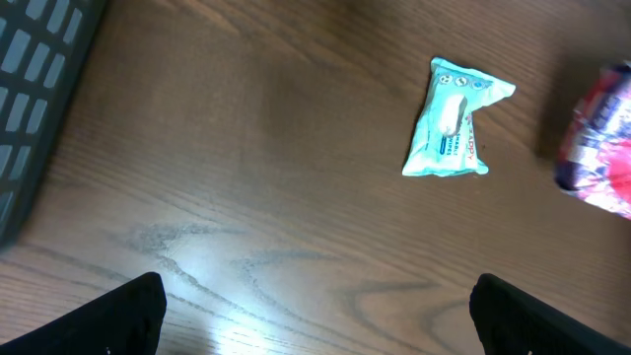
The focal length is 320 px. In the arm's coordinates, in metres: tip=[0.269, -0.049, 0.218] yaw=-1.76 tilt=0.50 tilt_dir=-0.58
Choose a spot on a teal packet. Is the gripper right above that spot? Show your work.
Teal packet: at (465, 89)
Where the gripper would land: (268, 211)
Gap right in the picture ≈ 0.208 m
Gap up in the picture ≈ 0.132 m
Picture right, in the arm's axes = (cos(yaw), sin(yaw)) = (cos(-1.76), sin(-1.76)) = (-0.188, -0.982)
Picture up, in the arm's axes = (-sin(yaw), cos(yaw)) = (0.982, -0.188)
Move = gap right × picture right + gap up × picture up = 0.208 × (-0.188, -0.982) + 0.132 × (0.982, -0.188) = (0.091, -0.229) m
Goal = tip + move = (0.269, -0.049) + (0.091, -0.229) = (0.360, -0.278) m
Length of the move = √(0.091² + (-0.229)²) = 0.246 m
Lined up (within 0.02 m)? 0.246 ≥ 0.02, so no
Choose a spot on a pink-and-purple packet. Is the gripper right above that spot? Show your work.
Pink-and-purple packet: at (595, 156)
Where the gripper would land: (268, 211)
Gap right in the picture ≈ 0.305 m
Gap up in the picture ≈ 0.059 m
Picture right, in the arm's axes = (cos(yaw), sin(yaw)) = (cos(-1.76), sin(-1.76)) = (-0.188, -0.982)
Picture up, in the arm's axes = (-sin(yaw), cos(yaw)) = (0.982, -0.188)
Move = gap right × picture right + gap up × picture up = 0.305 × (-0.188, -0.982) + 0.059 × (0.982, -0.188) = (0.001, -0.311) m
Goal = tip + move = (0.269, -0.049) + (0.001, -0.311) = (0.270, -0.360) m
Length of the move = √(0.001² + (-0.311)²) = 0.311 m
Lined up (within 0.02 m)? 0.311 ≥ 0.02, so no
